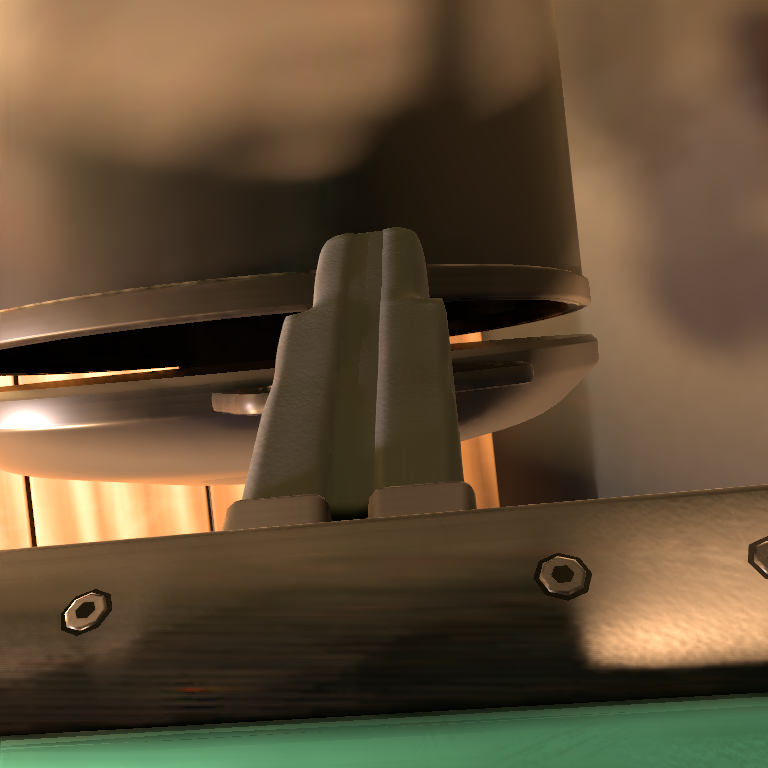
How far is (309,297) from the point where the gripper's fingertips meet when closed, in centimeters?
2.4

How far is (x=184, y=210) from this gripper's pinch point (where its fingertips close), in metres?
0.054

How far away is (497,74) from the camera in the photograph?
20.1 cm

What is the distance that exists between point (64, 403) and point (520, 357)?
0.388 ft

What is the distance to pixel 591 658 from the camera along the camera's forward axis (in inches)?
2.15

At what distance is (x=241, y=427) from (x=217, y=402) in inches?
0.44

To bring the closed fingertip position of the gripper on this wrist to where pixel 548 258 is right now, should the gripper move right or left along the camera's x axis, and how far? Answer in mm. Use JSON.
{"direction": "right", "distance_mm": 51}

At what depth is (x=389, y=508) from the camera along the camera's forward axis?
0.265 feet

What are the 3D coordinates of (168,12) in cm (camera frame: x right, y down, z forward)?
(-5.1, -8.8, 16.8)

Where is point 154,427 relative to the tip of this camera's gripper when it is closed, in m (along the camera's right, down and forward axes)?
(-0.054, 0.031, 0.017)

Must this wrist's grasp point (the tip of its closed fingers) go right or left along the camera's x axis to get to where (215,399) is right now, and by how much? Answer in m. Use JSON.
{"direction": "left", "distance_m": 0.038}

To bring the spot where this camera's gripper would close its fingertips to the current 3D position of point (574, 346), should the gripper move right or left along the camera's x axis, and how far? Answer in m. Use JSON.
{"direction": "right", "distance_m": 0.060}

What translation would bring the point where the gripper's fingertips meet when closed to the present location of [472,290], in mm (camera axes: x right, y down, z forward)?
(24, -4, 34)

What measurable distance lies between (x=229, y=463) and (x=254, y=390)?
3.9 cm

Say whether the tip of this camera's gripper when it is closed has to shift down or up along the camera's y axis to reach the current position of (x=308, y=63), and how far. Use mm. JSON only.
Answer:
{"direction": "up", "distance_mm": 58}

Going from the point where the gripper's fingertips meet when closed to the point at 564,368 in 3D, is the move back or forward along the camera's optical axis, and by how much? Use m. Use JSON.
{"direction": "forward", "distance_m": 0.059}

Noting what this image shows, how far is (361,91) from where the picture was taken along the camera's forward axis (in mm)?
176

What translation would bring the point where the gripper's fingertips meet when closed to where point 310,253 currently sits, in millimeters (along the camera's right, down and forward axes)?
(-17, -11, 20)

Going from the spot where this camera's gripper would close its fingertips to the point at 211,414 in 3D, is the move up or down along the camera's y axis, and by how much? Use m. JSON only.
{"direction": "down", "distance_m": 0.028}

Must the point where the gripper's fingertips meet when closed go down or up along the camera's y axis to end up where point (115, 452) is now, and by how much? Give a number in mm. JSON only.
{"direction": "down", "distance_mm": 38}
